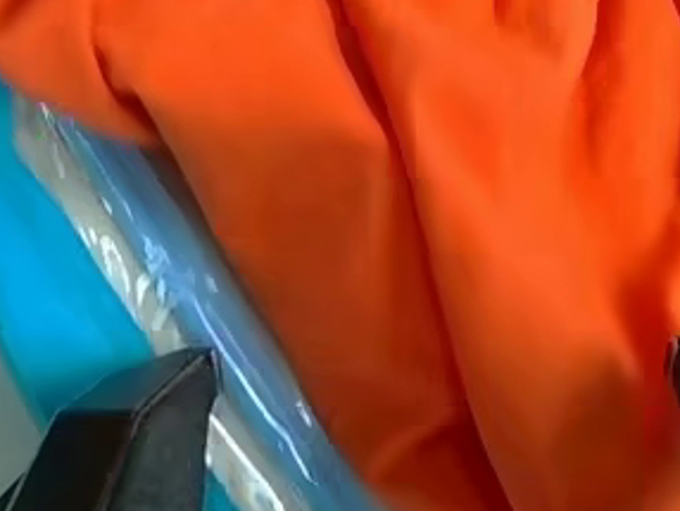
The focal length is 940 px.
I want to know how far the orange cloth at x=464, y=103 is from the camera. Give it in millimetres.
102

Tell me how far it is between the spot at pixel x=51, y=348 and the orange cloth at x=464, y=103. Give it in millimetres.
50

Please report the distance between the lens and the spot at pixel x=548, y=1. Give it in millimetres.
116

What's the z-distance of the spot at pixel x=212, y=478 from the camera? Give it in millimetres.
103

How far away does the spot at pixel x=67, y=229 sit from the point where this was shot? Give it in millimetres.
98

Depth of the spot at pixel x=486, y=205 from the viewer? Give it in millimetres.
99

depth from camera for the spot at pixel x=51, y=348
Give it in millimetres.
96

